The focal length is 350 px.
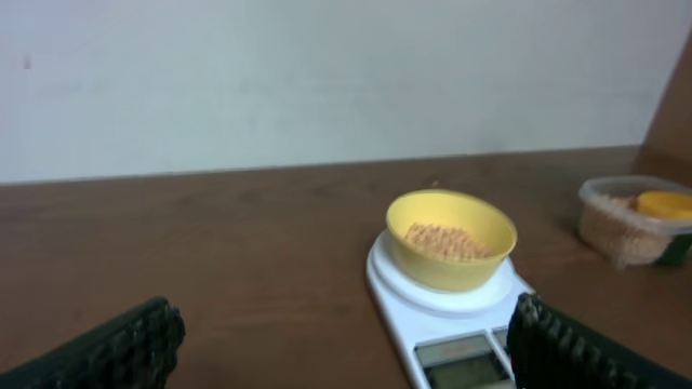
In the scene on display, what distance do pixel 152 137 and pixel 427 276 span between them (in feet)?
1.528

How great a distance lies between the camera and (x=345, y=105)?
609mm

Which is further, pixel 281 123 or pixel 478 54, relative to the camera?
pixel 478 54

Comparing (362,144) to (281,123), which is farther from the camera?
(362,144)

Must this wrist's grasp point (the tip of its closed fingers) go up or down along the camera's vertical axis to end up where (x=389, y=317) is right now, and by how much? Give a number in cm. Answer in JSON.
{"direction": "down", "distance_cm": 7.2}

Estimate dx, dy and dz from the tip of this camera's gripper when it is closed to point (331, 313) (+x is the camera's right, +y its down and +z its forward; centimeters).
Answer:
(-1.5, 7.7, 23.2)

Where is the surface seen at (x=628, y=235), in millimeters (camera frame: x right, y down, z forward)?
(333, 48, 412)

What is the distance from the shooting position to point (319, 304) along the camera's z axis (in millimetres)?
337

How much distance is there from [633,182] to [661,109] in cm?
54.1

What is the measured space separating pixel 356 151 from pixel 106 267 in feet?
1.402

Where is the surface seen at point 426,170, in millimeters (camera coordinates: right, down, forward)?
(144, -45, 647)

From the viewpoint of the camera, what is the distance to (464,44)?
2.051ft

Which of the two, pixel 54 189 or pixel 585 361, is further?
pixel 54 189

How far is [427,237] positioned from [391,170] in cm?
28.5

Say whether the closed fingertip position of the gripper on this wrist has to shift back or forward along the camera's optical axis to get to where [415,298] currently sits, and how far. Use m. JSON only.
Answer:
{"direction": "forward", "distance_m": 0.212}

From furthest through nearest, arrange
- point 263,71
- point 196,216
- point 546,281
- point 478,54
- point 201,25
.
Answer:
point 478,54
point 263,71
point 201,25
point 196,216
point 546,281

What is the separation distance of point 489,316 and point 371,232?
0.182 meters

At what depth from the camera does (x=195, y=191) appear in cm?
51.4

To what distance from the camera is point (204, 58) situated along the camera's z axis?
0.511 metres

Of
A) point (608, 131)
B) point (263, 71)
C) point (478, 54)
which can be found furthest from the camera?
point (608, 131)

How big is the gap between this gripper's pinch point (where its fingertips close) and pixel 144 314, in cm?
4.9

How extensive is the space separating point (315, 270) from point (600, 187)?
40.5 cm

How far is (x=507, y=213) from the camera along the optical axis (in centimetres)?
52.6

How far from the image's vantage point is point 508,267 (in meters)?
0.346

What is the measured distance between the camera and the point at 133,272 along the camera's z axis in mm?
356

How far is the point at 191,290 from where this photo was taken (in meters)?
0.341

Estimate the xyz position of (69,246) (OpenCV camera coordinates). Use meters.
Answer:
(-0.307, 0.058, 0.384)
